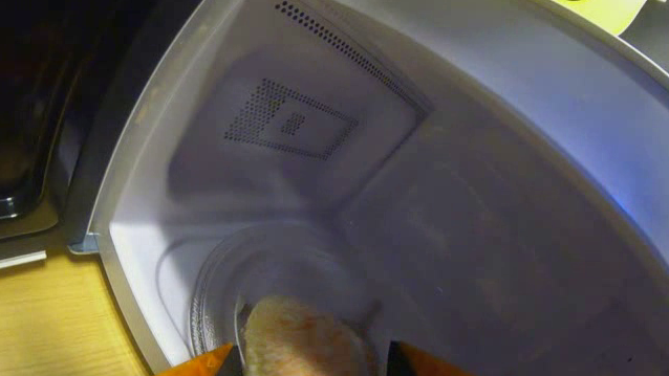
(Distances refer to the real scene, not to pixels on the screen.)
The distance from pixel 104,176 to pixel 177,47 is 9 centimetres.
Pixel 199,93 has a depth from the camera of 14 centimetres.
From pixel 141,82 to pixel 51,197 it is 8 centimetres.
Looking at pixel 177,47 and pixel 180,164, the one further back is pixel 180,164.
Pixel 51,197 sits 13 centimetres from the camera.
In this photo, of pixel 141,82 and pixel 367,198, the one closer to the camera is pixel 141,82.
